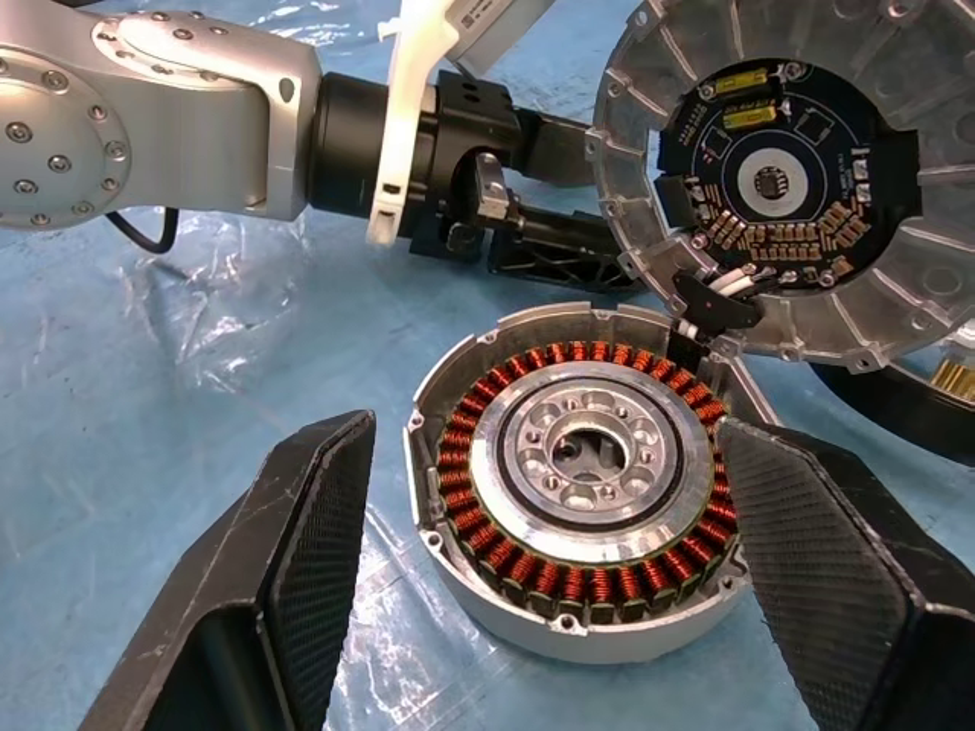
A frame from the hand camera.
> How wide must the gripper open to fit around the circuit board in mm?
50 mm
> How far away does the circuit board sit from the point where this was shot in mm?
120 mm
